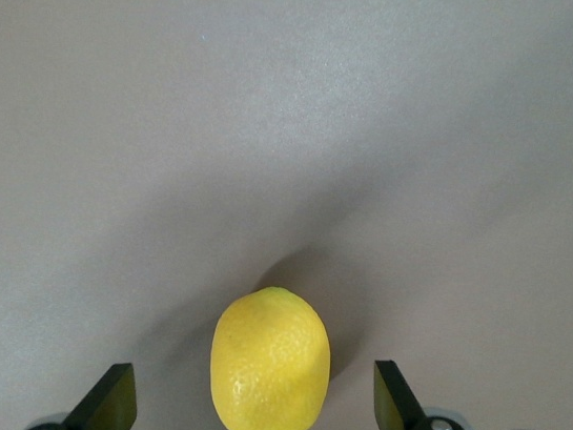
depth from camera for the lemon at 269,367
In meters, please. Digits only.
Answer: 0.190
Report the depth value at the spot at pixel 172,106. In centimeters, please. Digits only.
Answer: 23.0
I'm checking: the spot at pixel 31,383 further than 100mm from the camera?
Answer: yes
